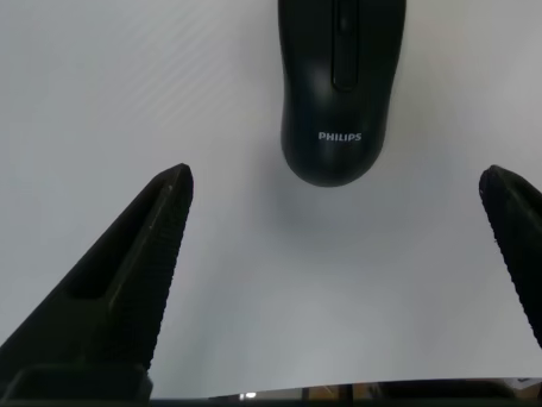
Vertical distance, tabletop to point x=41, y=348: 15.9 centimetres
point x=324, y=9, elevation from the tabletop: 3.1 centimetres
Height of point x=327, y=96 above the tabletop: 3.6 centimetres
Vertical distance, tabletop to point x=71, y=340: 15.7 centimetres
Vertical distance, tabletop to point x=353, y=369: 0.0 centimetres
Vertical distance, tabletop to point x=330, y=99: 3.6 centimetres
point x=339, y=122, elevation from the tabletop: 3.7 centimetres
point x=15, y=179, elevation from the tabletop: 0.0 centimetres
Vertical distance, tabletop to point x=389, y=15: 3.0 centimetres
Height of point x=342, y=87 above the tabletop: 3.6 centimetres
